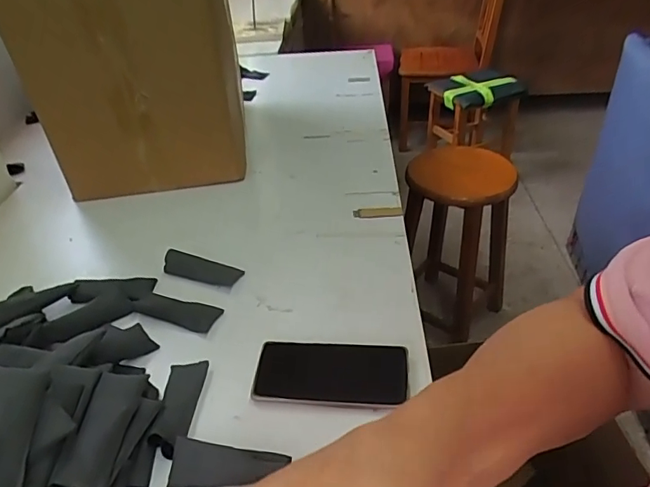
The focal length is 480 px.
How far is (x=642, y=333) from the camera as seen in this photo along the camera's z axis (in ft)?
0.868

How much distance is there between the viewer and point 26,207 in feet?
3.015

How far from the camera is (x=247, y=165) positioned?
91.1 cm

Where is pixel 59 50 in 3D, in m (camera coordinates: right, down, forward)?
(-0.363, -0.265, 0.659)

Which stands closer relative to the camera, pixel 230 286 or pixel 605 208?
pixel 230 286

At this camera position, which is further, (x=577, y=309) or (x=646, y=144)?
(x=646, y=144)

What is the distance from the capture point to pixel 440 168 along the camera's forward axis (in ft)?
4.137

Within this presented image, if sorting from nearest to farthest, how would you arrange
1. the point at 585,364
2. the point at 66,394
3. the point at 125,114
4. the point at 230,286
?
the point at 585,364, the point at 66,394, the point at 230,286, the point at 125,114

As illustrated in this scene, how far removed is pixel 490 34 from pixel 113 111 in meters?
1.953

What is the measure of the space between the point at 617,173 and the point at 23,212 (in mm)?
1701

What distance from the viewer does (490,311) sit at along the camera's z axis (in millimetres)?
1612

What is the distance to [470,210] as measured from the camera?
119.9cm

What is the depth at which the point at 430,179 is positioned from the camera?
124.9cm

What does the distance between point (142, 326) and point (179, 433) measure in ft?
0.560

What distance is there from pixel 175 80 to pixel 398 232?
1.402 ft

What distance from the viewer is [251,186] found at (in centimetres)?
86.2

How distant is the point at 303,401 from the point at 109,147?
527 mm

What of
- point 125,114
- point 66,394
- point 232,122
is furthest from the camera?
point 232,122

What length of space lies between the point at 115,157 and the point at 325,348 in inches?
19.26

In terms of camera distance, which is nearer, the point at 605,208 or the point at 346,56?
the point at 346,56

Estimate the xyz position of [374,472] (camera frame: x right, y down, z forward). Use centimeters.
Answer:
(1.6, 7.6, 16.0)

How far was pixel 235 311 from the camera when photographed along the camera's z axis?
60.9cm

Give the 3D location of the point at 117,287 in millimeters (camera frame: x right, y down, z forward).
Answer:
(-270, 58, 626)
